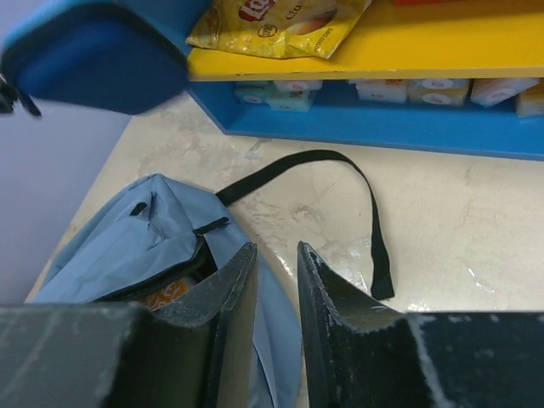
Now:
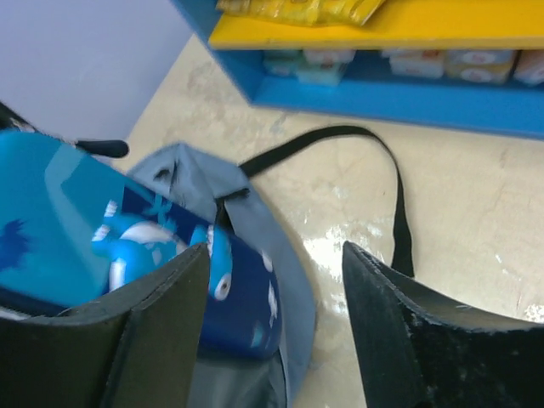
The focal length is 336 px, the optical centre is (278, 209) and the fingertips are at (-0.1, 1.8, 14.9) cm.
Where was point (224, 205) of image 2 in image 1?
[204, 236]
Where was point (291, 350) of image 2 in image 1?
[280, 378]
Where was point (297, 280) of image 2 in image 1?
[279, 305]
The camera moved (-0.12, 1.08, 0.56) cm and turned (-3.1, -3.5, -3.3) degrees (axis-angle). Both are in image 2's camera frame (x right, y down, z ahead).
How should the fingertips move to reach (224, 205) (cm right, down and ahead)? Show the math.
In image 1: (204, 236)
Lens distortion: small
With the camera's turn undone = (204, 236) rotated by (3.1, 3.5, 3.3) degrees = (225, 214)
Shift in y = 214 - 205 = 9 px, too small to triangulate
Depth ≈ 38.5 cm
Right of the camera = (x - centre x) × depth / focal length = (224 - 278) × 38.5 / 336 = -6.2 cm
Down from the camera = (y - centre y) × depth / focal length = (205 - 209) × 38.5 / 336 = -0.5 cm
From the fingertips = (right, down, depth) - fingertips = (-6.2, -0.5, 38.5) - (-0.1, 1.8, 14.9) = (-6.1, -2.3, 23.6) cm
Would closing now pinch that exact spot? no
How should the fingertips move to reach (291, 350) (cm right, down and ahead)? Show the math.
In image 1: (280, 378)
Lens distortion: small
With the camera's turn undone = (280, 378) rotated by (3.1, 3.5, 3.3) degrees = (291, 356)
Shift in y = 356 - 350 = 6 px, too small to triangulate
Depth ≈ 34.8 cm
Right of the camera ≈ 1.4 cm
Down from the camera ≈ 14.8 cm
From the fingertips = (right, down, depth) - fingertips = (1.4, 14.8, 34.8) - (-0.1, 1.8, 14.9) = (1.5, 13.0, 19.9) cm
Would closing now pinch that exact spot? no
